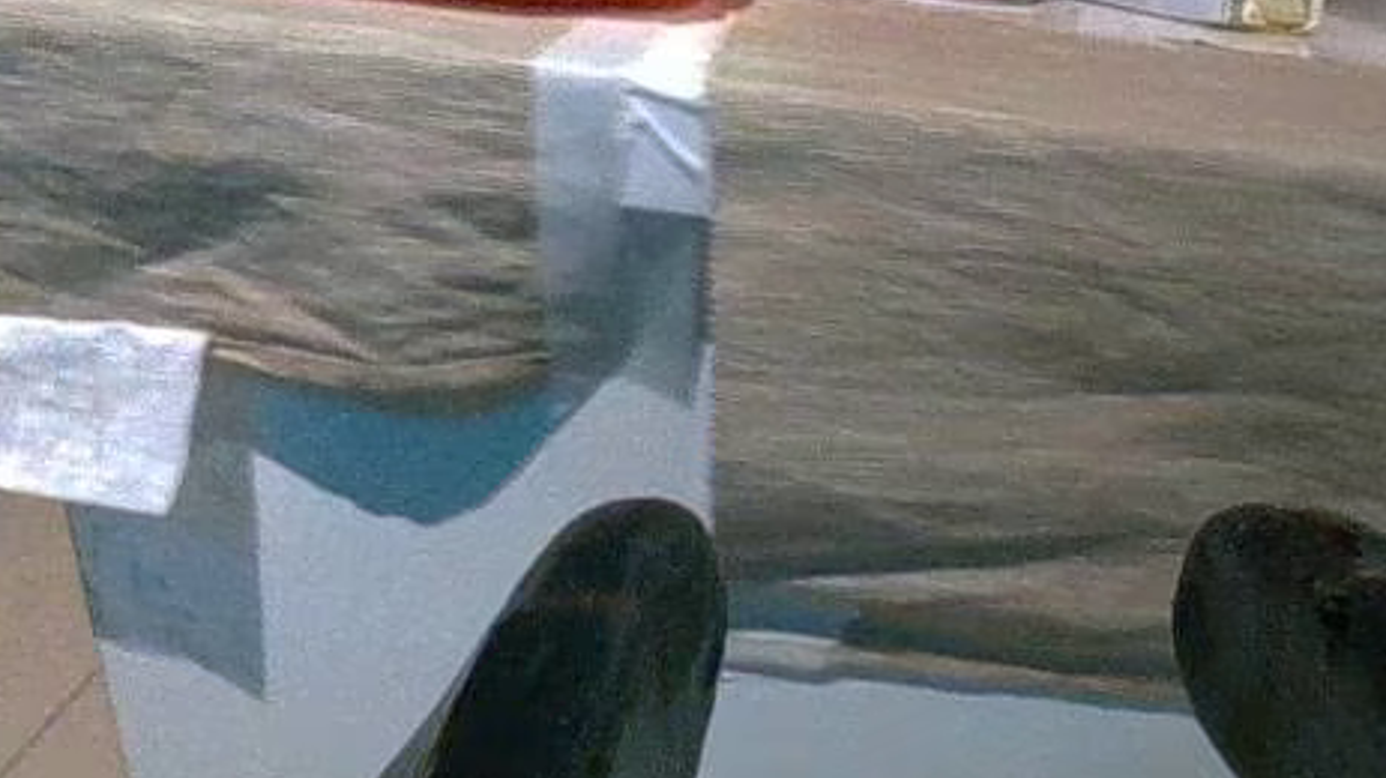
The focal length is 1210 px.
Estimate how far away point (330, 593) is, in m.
0.395
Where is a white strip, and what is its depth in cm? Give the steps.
Pixel: (76, 408)
Endpoints: (67, 498), (85, 323)
Size in pixels = sqrt((85 - 67)^2 + (498 - 323)^2) = 176 px
Real size ≈ 5.0 cm
Depth = focal length * real size / size in pixels = 1210 * 5.0 / 176 = 34.4 cm
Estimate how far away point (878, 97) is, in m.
0.311
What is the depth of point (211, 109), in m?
0.301
